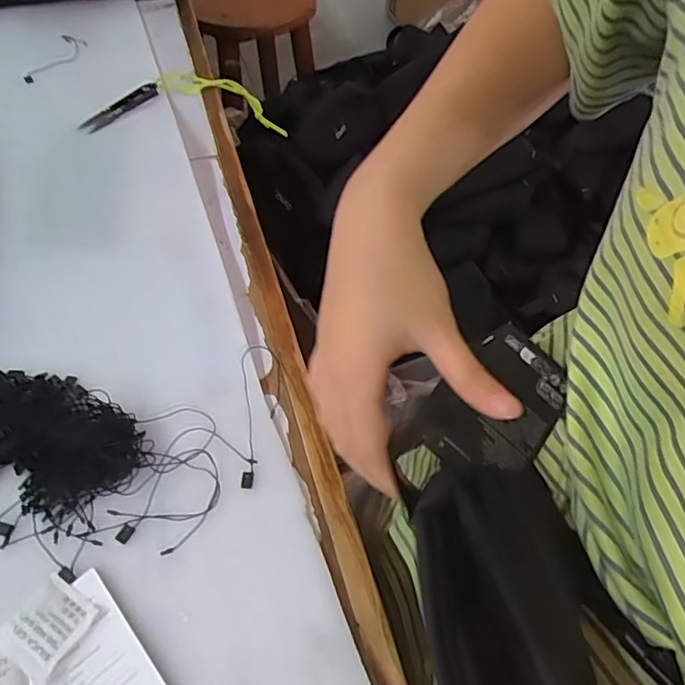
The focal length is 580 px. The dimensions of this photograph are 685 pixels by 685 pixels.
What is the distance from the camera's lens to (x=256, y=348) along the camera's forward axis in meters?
0.408

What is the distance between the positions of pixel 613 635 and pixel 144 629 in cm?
22.8

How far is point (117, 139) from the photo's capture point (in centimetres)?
53.7

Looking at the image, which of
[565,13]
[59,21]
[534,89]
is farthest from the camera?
[59,21]

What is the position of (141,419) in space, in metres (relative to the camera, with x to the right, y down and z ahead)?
(-0.132, 0.050, 0.375)

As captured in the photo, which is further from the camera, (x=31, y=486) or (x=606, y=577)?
(x=31, y=486)

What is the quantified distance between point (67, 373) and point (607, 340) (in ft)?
1.106

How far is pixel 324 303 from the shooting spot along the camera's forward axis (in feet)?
1.019

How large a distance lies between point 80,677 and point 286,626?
10.5 cm

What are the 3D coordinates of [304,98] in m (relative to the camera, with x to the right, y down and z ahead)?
(-0.058, -0.374, 0.888)

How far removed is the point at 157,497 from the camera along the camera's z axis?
34.2 centimetres

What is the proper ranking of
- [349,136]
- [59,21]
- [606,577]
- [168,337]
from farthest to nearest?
[349,136], [59,21], [168,337], [606,577]

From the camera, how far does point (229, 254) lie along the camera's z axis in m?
0.480

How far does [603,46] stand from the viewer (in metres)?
0.280

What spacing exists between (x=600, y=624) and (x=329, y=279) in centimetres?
20.1

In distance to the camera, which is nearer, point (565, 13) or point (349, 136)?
point (565, 13)

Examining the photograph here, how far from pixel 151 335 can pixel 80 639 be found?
20.4 cm

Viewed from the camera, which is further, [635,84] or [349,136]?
[349,136]

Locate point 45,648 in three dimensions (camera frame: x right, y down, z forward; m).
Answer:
(-0.151, 0.155, 0.289)

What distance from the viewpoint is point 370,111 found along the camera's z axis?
781 millimetres

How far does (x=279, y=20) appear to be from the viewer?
106.7cm

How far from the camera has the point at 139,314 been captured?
43.0 centimetres

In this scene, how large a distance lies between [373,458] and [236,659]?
0.414 feet
